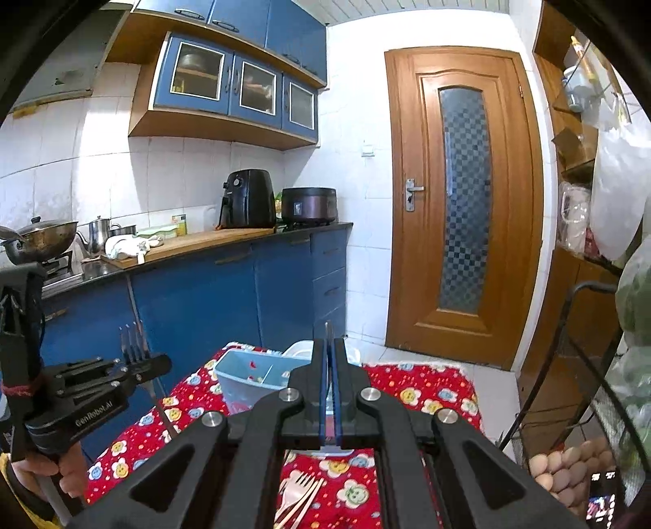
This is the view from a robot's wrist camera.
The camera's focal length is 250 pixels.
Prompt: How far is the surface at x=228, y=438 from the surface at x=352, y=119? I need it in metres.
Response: 1.62

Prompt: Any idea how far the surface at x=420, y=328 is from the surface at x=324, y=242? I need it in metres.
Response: 0.77

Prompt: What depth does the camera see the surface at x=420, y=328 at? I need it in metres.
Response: 1.41

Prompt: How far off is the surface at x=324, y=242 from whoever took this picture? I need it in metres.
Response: 1.30

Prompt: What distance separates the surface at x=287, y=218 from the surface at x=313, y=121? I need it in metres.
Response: 0.68

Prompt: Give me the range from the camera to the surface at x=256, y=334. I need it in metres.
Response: 0.96

